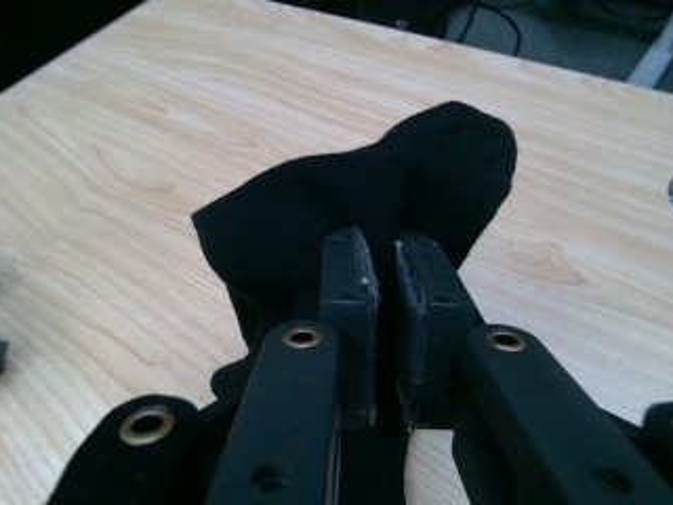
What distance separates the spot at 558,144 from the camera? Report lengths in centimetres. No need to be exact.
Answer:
29 cm
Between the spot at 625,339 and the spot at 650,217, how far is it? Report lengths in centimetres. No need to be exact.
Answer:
8 cm
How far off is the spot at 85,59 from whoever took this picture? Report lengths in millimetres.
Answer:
442 mm
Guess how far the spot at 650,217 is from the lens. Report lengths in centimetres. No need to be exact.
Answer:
25 cm
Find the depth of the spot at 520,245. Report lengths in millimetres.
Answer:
252 mm
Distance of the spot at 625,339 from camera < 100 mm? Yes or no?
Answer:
no
